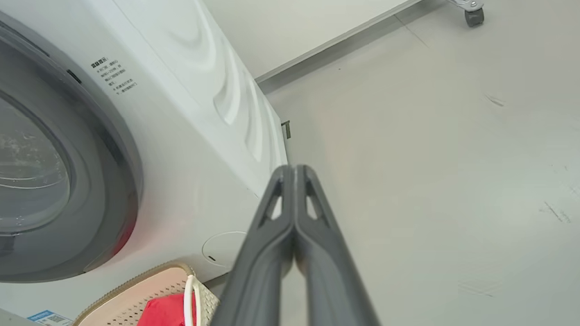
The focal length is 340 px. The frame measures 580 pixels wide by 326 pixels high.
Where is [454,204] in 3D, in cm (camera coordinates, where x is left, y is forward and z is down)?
(-26.8, 56.3, 6.7)

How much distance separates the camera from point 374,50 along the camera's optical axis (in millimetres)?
1032

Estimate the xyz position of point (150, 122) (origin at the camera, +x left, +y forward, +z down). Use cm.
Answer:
(17.7, 42.8, -5.2)

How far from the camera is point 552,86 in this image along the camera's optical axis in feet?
2.05

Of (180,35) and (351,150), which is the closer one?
(180,35)

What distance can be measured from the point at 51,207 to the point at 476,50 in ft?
2.97

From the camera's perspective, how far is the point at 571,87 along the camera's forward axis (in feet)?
1.98

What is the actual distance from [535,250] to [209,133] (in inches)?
18.51

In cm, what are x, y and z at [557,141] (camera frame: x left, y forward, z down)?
(-42.7, 54.8, -3.4)

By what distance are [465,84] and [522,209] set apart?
13.21 inches

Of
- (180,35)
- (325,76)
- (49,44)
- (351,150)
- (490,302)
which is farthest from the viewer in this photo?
(325,76)

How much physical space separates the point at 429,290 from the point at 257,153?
36.3 cm

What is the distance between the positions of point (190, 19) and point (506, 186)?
61.8 centimetres

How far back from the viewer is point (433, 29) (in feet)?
3.10

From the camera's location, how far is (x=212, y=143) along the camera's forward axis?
0.47 meters

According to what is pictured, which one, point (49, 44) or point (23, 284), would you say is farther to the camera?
point (23, 284)

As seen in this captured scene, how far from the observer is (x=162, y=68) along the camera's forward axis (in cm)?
42.9

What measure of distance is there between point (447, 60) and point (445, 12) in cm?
24.3

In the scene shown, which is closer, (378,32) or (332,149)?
(332,149)

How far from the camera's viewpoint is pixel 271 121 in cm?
90.0

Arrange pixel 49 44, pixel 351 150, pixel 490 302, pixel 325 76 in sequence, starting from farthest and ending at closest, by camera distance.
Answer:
pixel 325 76 → pixel 351 150 → pixel 490 302 → pixel 49 44

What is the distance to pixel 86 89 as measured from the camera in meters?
0.38

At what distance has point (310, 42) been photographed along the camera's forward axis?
101.2 centimetres
